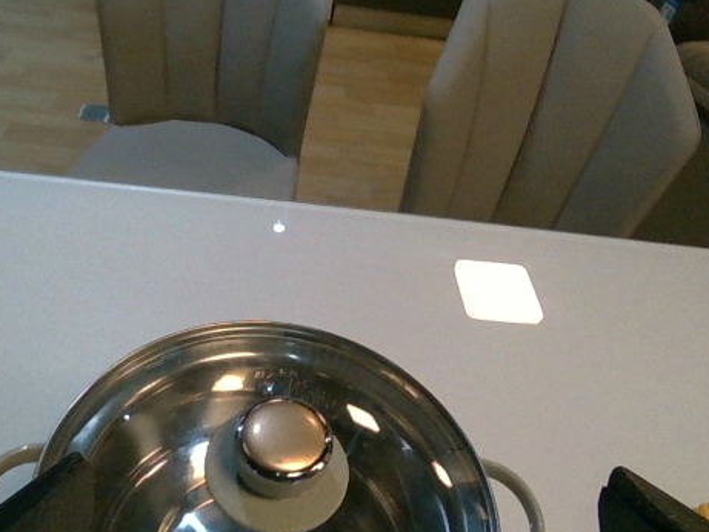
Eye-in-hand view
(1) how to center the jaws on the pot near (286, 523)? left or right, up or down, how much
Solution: 0.4 in left, then 5.4 in down
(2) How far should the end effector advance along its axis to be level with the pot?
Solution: approximately 4.9 in
